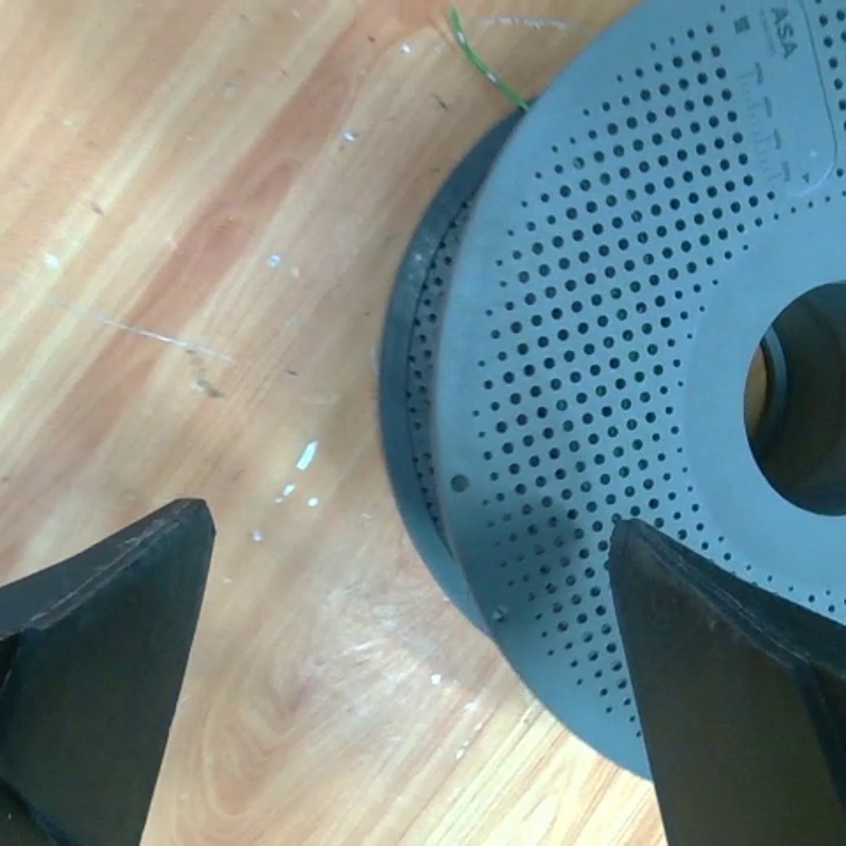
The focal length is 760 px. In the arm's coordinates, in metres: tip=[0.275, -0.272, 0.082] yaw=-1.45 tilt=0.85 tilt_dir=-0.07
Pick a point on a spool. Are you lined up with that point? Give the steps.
Spool: at (550, 512)
Spot straight below the gripper: (359, 483)
Gap right in the picture ≈ 0.031 m
Gap up in the picture ≈ 0.001 m
Picture right, in the arm's axes = (cos(yaw), sin(yaw)) = (cos(-1.45), sin(-1.45)) = (0.121, -0.993)
Picture up, in the arm's axes = (-sin(yaw), cos(yaw)) = (0.993, 0.121)
Move = gap right × picture right + gap up × picture up = 0.031 × (0.121, -0.993) + 0.001 × (0.993, 0.121) = (0.005, -0.031) m
New position = tip + move = (0.275, -0.272) + (0.005, -0.031) = (0.280, -0.303) m
Distance to move = √(0.005² + (-0.031)²) = 0.031 m
Lined up (within 0.02 m)? 0.031 ≥ 0.02, so no
